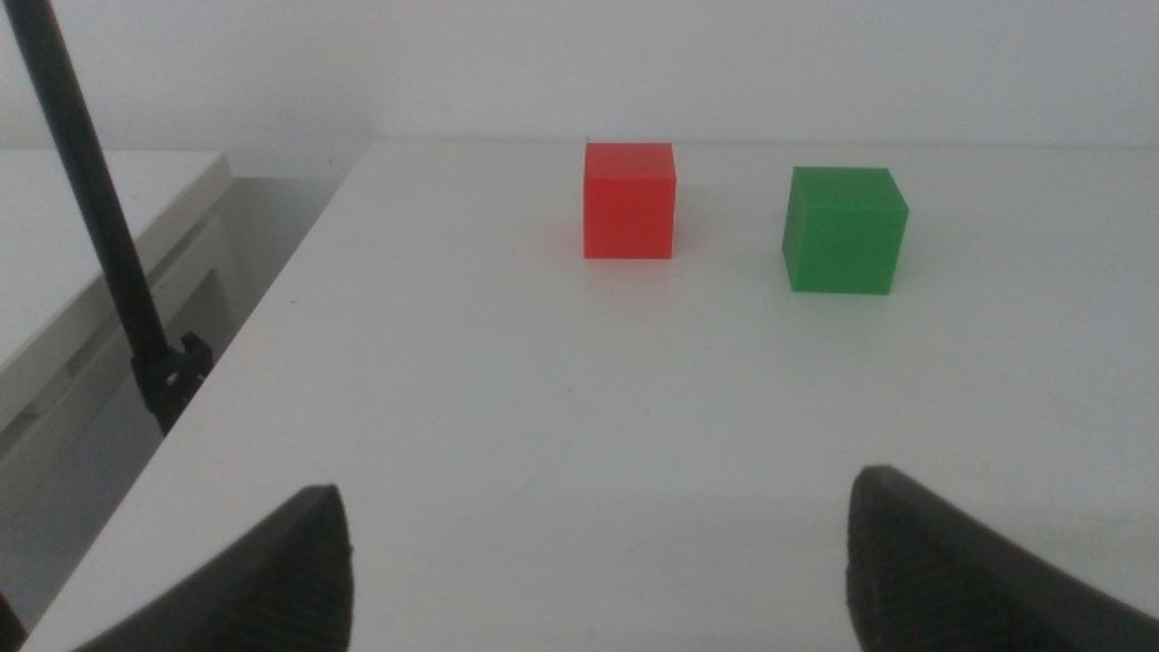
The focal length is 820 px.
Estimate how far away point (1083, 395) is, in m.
0.37
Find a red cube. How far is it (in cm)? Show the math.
Pixel: (631, 200)
Endpoints: (630, 143), (630, 258)
Size in the image = 258 - 143 = 115 px
Physical size ≈ 6.8 cm
Depth = focal length * physical size / size in the image = 820 * 6.8 / 115 = 48.5 cm
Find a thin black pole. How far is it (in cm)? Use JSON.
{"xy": [100, 236], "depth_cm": 42.7}
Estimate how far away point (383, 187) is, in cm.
58.3
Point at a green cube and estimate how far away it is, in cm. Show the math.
Pixel: (846, 229)
Endpoints: (843, 291), (847, 166)
Size in the image = sqrt((847 - 843)^2 + (291 - 166)^2) = 125 px
Physical size ≈ 6.9 cm
Depth = focal length * physical size / size in the image = 820 * 6.9 / 125 = 45.3 cm
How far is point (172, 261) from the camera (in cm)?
55.7
